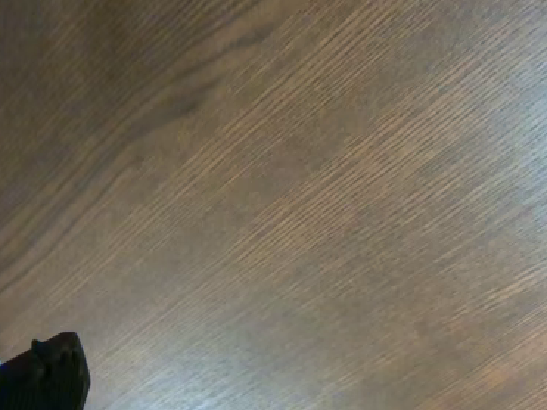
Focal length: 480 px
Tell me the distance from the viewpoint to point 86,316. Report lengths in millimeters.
309 mm

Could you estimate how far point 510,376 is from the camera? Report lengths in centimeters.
27.4 cm

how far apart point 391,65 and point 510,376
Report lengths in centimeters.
19.5 cm

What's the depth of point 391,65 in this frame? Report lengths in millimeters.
218 mm

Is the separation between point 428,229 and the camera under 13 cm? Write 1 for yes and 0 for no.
0

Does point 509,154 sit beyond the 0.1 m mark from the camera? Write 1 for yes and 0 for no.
1

